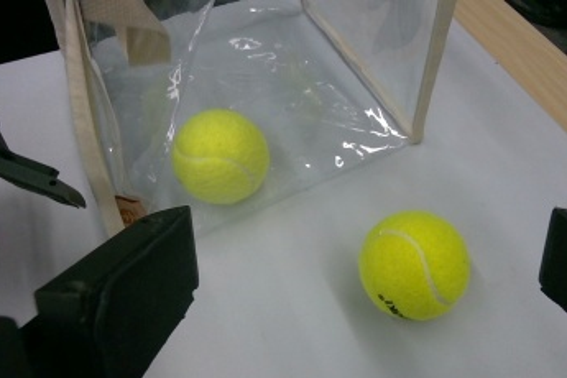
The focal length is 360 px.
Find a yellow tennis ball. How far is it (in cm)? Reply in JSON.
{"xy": [414, 265], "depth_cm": 19.2}
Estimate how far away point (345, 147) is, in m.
0.302
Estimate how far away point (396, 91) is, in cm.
31.6
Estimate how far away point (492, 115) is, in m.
0.322
